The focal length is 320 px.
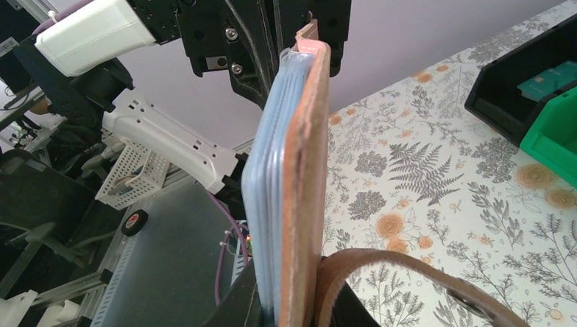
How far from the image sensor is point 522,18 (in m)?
0.644

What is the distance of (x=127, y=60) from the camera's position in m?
0.701

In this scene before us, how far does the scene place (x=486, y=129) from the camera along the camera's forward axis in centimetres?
48.9

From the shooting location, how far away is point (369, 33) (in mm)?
665

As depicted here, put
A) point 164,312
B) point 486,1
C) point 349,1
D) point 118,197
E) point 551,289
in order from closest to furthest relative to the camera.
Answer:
point 349,1, point 551,289, point 164,312, point 486,1, point 118,197

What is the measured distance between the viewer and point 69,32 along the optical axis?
336mm

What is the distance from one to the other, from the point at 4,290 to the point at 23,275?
0.153m

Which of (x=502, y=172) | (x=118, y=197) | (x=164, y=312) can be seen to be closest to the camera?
(x=502, y=172)

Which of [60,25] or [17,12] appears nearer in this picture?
[60,25]

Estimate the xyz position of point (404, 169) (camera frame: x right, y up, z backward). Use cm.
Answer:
(19.2, -1.0, -52.3)

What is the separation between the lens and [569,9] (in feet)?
1.868

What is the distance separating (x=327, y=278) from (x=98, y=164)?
223.9 centimetres

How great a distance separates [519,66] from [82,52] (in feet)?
1.940

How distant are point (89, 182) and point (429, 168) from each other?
2422 millimetres

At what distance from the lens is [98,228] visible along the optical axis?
1.808m

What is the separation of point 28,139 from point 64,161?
337 millimetres

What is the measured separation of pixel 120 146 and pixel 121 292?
2.509 feet

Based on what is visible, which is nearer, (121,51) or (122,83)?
(121,51)

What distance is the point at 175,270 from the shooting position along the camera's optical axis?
2.130 feet

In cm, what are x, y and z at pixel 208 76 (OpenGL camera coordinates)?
(-18.5, 20.1, -73.1)

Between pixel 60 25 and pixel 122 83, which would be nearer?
pixel 60 25

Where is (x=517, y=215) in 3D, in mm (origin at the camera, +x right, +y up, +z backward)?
(279, -63, -384)

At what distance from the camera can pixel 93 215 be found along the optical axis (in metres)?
2.006
